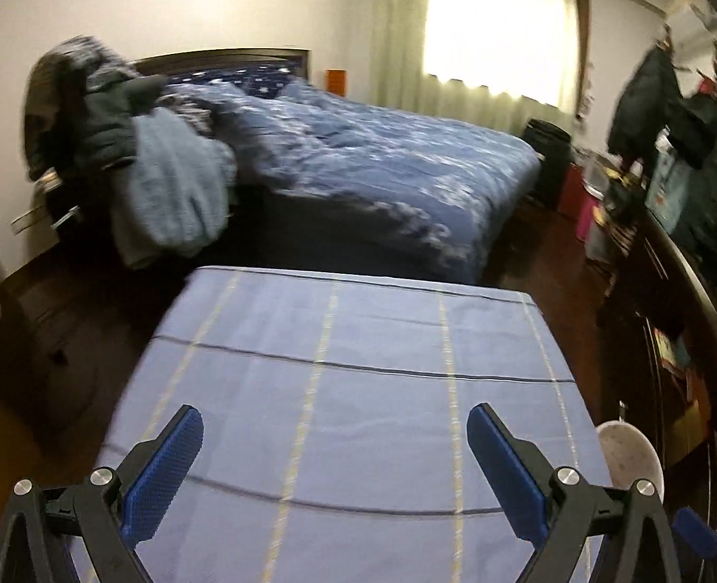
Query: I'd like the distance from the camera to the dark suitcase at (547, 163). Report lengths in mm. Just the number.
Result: 2237
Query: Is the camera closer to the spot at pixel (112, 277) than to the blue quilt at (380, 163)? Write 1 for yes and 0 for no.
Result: 0
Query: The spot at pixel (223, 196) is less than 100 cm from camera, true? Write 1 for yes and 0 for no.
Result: 1
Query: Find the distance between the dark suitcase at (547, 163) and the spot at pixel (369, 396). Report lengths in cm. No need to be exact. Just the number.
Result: 275
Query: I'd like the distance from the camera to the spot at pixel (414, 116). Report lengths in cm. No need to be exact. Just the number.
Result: 193
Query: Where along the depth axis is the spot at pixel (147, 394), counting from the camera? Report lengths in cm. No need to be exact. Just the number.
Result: 30
